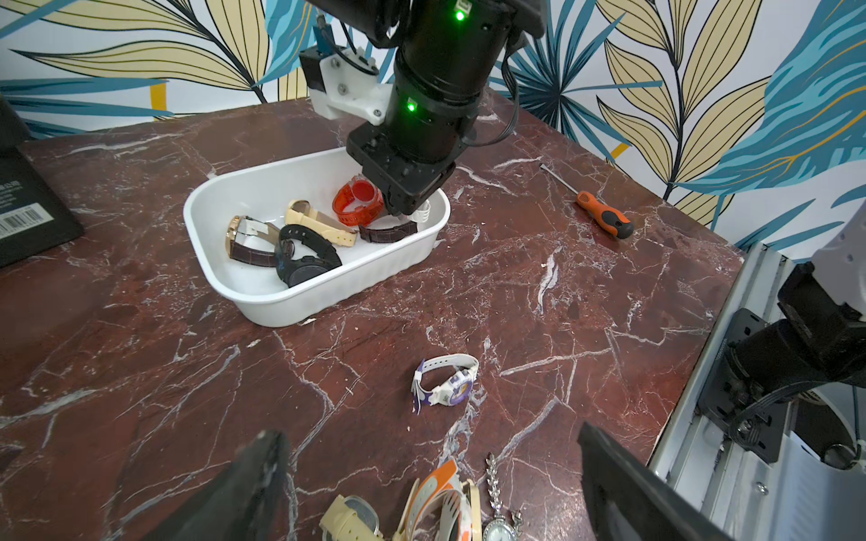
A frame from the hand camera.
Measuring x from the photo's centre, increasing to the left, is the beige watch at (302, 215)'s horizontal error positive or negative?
Positive.
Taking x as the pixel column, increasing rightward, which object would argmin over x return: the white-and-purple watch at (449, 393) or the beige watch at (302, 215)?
The beige watch.
